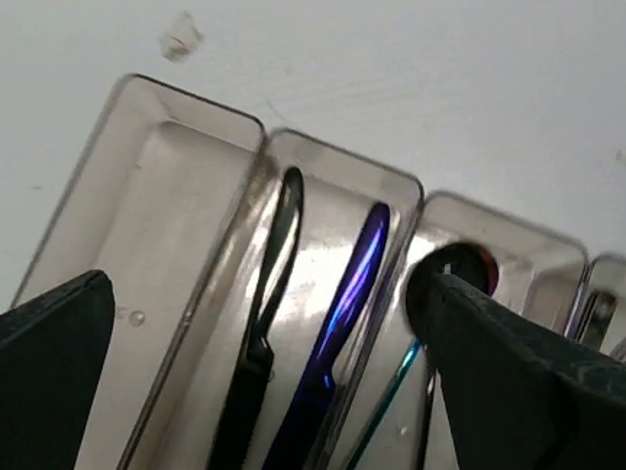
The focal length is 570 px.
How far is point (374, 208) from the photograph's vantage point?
12.50 inches

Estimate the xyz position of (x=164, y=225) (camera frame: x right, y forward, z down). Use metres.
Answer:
(-0.085, 0.321, -0.005)

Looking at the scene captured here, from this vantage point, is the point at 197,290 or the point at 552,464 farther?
the point at 197,290

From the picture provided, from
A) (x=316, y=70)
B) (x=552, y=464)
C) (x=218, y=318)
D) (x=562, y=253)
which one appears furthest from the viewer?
(x=316, y=70)

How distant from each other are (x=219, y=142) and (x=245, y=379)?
0.134 m

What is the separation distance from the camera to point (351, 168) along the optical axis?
287 mm

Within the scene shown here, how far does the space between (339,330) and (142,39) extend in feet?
0.687

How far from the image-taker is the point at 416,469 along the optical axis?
298mm

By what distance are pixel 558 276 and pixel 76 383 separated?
25.8cm

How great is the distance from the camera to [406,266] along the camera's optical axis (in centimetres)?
31.3

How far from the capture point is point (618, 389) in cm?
7.5

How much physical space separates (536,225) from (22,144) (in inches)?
11.86

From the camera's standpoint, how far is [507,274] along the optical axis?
0.314 meters

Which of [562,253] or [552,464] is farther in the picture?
[562,253]

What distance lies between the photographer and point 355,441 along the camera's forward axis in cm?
30.1

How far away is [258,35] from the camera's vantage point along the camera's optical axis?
340 millimetres

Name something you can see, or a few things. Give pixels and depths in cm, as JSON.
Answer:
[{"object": "tray", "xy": [158, 92], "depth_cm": 29.1}, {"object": "blue knife", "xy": [329, 376], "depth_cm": 30.4}, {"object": "black knife", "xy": [273, 261], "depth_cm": 31.6}]

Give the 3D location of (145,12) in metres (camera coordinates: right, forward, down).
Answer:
(-0.103, 0.343, -0.137)
